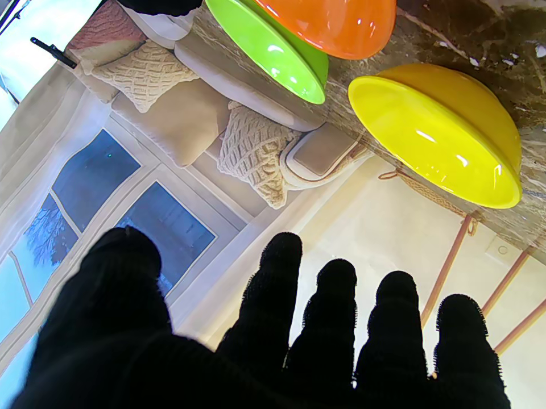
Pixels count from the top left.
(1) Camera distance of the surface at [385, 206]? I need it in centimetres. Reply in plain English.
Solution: That's 54.0 cm.
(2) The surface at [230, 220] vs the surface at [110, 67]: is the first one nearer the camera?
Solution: Yes.
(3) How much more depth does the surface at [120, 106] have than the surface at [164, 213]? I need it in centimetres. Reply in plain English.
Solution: By about 16.1 cm.
